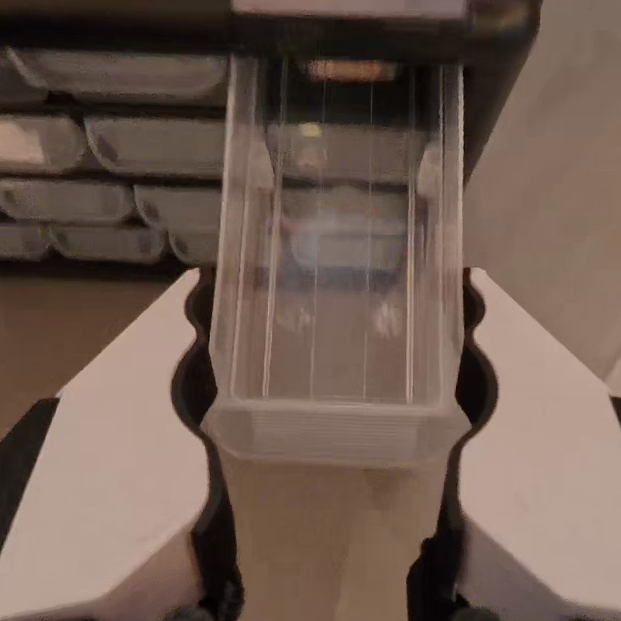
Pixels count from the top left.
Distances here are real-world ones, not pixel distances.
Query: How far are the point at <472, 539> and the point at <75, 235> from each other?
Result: about 25.4 cm
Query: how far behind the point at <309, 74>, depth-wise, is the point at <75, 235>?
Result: about 11.8 cm
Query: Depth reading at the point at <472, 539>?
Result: about 6.9 cm
